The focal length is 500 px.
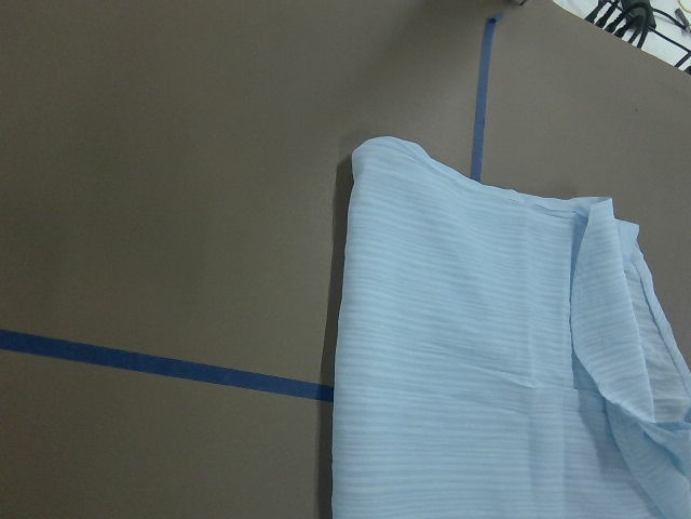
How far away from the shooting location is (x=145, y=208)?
0.303 metres

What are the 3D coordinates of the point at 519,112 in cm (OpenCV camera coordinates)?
(15.2, -13.1, 44.0)

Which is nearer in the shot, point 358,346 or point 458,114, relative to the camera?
point 358,346

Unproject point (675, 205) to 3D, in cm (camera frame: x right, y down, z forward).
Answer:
(32.4, -5.6, 49.3)

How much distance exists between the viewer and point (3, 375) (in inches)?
10.18

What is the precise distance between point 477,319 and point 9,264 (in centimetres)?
30.1

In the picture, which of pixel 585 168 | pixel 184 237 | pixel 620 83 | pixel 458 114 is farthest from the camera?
pixel 620 83

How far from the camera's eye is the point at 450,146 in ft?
1.322

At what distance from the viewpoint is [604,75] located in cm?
49.3

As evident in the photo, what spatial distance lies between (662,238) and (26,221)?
0.518 m

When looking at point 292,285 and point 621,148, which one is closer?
point 292,285

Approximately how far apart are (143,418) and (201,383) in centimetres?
3.6

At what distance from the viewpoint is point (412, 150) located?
0.375 m

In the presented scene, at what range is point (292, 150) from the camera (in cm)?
34.9

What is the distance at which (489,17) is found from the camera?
1.471 feet

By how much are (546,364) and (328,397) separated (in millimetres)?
179

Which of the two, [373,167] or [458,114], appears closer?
[373,167]

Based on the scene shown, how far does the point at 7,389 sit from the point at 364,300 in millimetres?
207

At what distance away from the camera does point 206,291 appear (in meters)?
0.306

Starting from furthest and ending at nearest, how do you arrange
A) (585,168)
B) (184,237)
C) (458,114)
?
(585,168) → (458,114) → (184,237)

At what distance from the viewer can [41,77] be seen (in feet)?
0.978

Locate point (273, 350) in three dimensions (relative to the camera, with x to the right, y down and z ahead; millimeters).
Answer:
(-45, 55, 314)

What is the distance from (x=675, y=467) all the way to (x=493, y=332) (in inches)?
8.08
